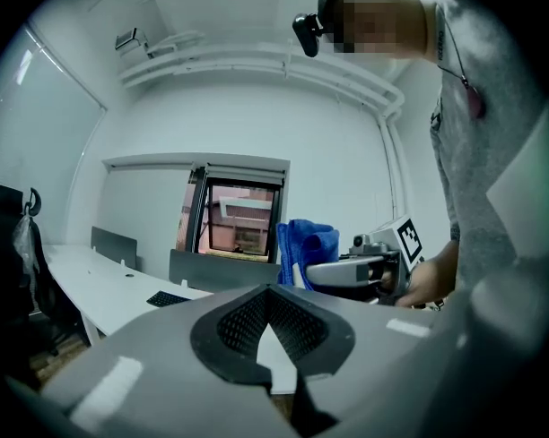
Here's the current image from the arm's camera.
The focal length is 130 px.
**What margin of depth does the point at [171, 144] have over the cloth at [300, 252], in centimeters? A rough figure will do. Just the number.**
76

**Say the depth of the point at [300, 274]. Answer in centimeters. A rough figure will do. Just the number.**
14

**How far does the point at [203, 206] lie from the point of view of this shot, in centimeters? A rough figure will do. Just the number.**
116

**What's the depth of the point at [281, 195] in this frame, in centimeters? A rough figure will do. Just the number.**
121

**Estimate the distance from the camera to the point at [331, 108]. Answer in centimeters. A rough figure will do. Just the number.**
118

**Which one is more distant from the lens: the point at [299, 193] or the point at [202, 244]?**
point at [202, 244]

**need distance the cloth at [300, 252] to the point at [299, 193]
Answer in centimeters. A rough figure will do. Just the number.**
88

